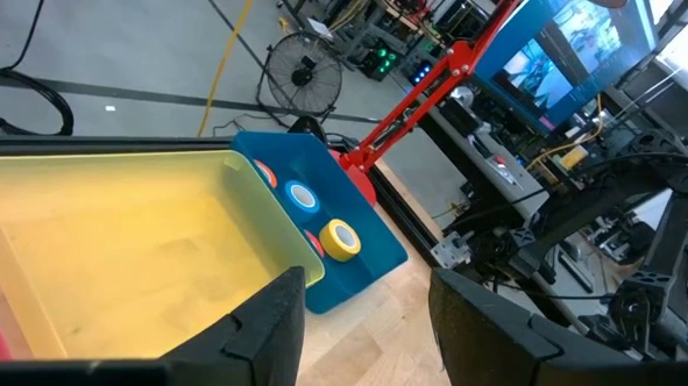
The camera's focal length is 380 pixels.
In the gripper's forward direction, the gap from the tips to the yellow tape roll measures four hundred four millimetres.
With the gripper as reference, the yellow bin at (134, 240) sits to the left.
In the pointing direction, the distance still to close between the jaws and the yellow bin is two hundred thirty-six millimetres.
